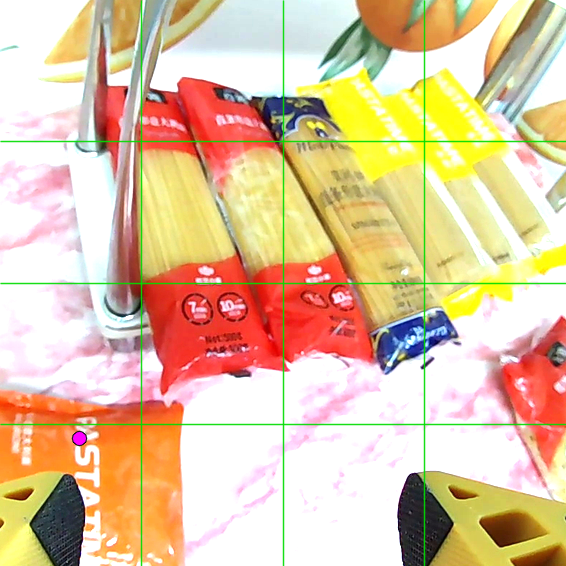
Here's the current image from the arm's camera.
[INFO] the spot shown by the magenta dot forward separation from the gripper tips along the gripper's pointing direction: 0.151 m.
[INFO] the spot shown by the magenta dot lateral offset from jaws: Left: 0.093 m.
